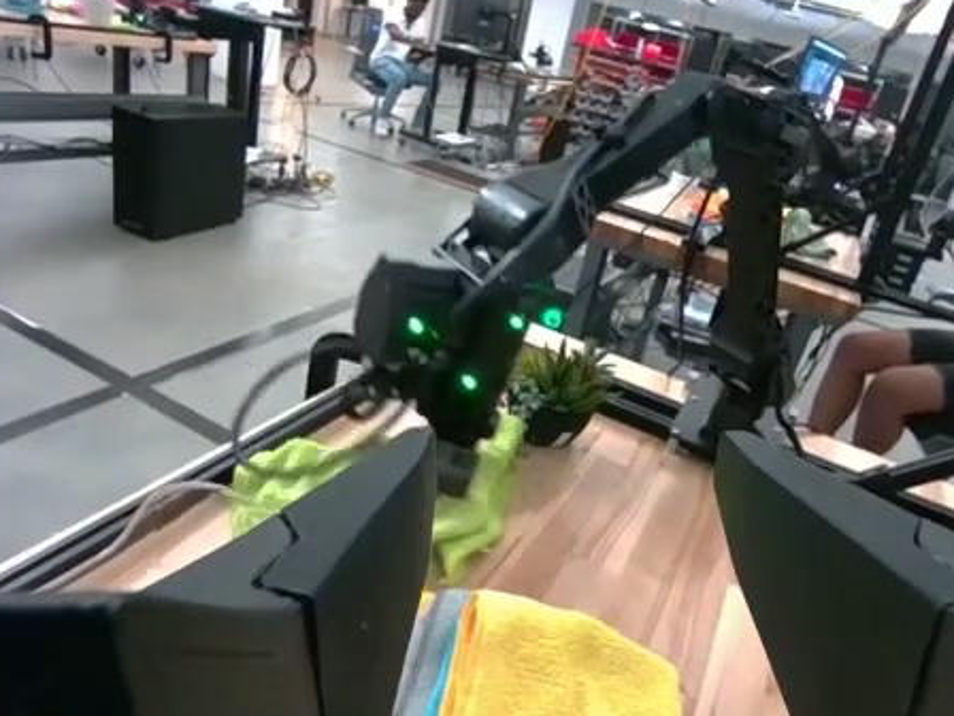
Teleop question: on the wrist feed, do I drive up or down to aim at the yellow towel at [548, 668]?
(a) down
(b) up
(a)
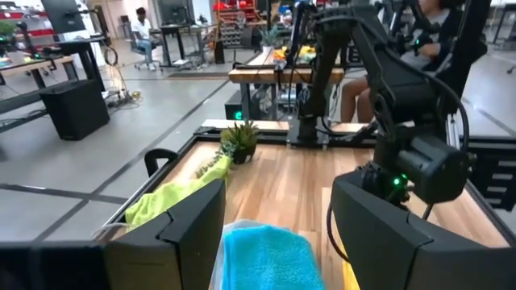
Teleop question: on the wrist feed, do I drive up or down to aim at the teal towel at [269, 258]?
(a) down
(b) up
(a)
